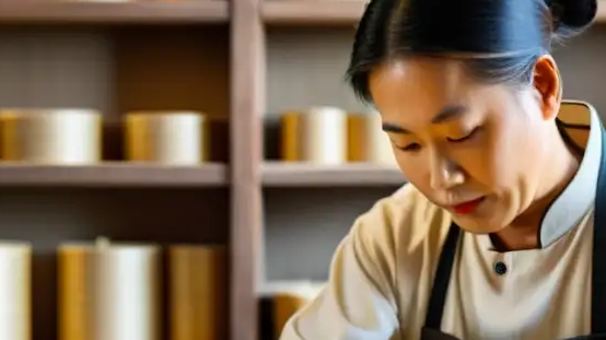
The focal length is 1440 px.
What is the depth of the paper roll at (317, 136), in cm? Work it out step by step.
Edge pixels: (280, 136), (348, 136)
True size ≈ 17.3 cm
Apparent size = 348 − 280 = 68 px
Distance from the camera = focal length × true size / apparent size = 1440 × 17.3 / 68 = 366.4 cm
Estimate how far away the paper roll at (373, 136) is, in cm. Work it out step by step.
Edge pixels: (371, 111), (371, 165)
True size ≈ 13.6 cm
Apparent size = 165 − 111 = 54 px
Distance from the camera = focal length × true size / apparent size = 1440 × 13.6 / 54 = 362.7 cm
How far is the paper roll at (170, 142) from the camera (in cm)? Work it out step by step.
Edge pixels: (123, 138), (207, 138)
True size ≈ 21.4 cm
Apparent size = 207 − 123 = 84 px
Distance from the camera = focal length × true size / apparent size = 1440 × 21.4 / 84 = 366.9 cm
